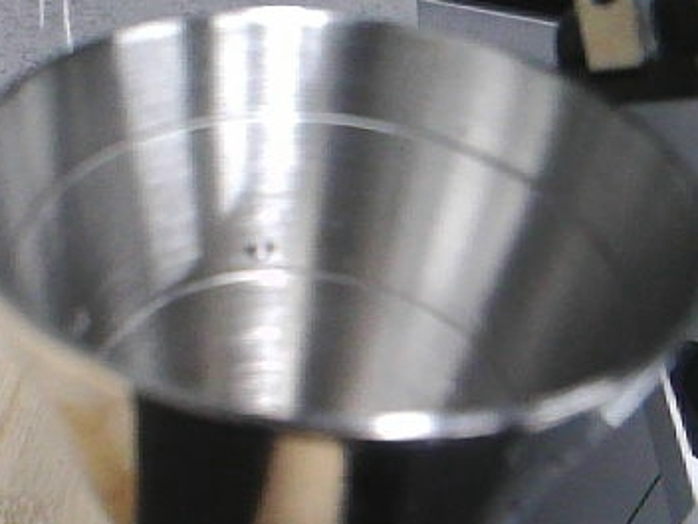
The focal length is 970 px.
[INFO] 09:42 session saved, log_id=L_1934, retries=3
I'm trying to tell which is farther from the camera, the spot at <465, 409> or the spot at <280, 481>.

the spot at <465, 409>

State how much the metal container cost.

Can't tell from the photo.

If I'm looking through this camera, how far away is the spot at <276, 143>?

107 millimeters

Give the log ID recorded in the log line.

L_1934

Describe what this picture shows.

A blurry close-up looks into a shiny, round metal container with ring lines around its inner wall, with a pale wooden-looking surface at the lower left and grey and black items behind it.

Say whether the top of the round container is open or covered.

It is open, with no lid on it.

